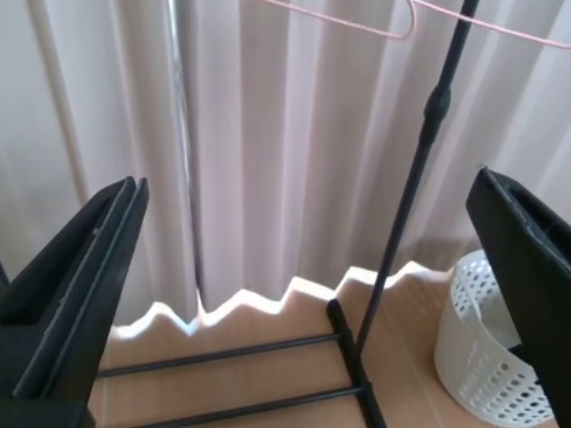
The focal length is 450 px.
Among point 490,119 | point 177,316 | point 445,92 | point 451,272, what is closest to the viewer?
point 445,92

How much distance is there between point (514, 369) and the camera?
37.83 inches

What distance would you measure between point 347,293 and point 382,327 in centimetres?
15.4

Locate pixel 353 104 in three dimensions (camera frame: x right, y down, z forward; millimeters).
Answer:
(149, -240, 977)

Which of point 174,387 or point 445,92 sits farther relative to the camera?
point 174,387

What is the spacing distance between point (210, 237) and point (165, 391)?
43.4 cm

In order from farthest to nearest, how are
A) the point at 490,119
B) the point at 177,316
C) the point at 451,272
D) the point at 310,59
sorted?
the point at 451,272 > the point at 177,316 > the point at 490,119 > the point at 310,59

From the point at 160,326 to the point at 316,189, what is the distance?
619mm

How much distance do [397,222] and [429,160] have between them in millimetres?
334

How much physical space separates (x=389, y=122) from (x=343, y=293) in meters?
0.62

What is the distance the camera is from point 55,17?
2.364ft

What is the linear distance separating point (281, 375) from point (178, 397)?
0.915ft

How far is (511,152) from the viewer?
1.19 metres

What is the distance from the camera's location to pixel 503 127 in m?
1.12

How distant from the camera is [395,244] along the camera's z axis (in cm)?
93.0

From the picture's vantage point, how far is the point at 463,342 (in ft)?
3.51

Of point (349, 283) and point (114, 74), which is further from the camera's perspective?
point (349, 283)

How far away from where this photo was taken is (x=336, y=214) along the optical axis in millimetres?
1205

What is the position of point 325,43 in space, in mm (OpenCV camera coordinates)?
(79, -343, 893)

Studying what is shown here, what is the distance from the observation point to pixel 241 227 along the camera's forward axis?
1.18 m

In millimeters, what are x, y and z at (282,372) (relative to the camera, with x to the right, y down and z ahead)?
(-8, 437, 1242)

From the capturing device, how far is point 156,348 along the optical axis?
4.152ft

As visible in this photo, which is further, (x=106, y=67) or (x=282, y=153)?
(x=282, y=153)
